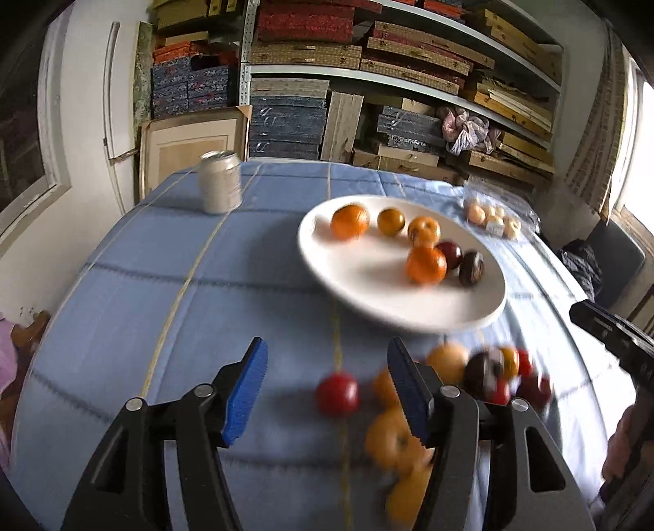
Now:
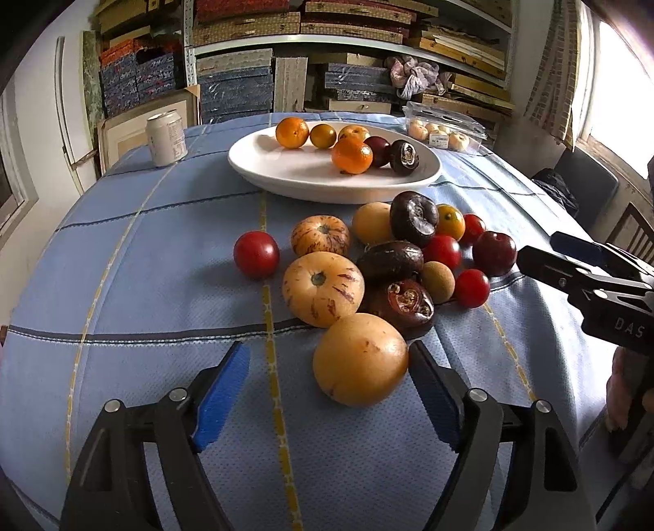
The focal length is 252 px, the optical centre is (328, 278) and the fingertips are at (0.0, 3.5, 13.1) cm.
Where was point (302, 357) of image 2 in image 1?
[374, 492]
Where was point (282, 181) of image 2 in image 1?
[358, 301]
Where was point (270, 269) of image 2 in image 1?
[351, 412]
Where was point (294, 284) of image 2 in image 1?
[379, 447]
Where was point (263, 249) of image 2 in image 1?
[346, 394]
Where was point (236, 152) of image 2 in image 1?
[305, 238]
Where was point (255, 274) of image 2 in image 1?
[335, 414]
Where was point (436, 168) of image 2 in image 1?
[502, 291]
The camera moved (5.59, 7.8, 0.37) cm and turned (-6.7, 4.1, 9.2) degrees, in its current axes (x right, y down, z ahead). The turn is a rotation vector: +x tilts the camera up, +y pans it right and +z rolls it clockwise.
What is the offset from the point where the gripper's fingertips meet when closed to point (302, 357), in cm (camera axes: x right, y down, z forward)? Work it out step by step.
Match in image 1: (374, 492)
Lens distortion: too large to triangulate
Depth by eye ≈ 13.5 cm
Right of the camera ≈ -1.5 cm
Down from the camera ≈ 4.4 cm
Offset = (right, down, depth) - fingertips = (-1.5, 4.4, 13.5) - (0.0, 3.5, 13.1) = (-1.5, 0.9, 0.4) cm
Between the fingers? maybe
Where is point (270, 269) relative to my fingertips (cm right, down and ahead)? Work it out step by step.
Match in image 1: (351, 412)
Lens distortion: too large to triangulate
Depth by eye ≈ 16.3 cm
Right of the camera = (x - centre x) * depth / focal length = (270 - 328) * 16.3 / 252 = -3.8 cm
Down from the camera = (y - centre y) * depth / focal length = (269 - 278) * 16.3 / 252 = -0.6 cm
Offset = (right, down, depth) - fingertips = (-3.8, -0.6, 16.3) - (0.0, 3.5, 13.1) = (-3.8, -4.1, 3.2) cm
Between the fingers? no
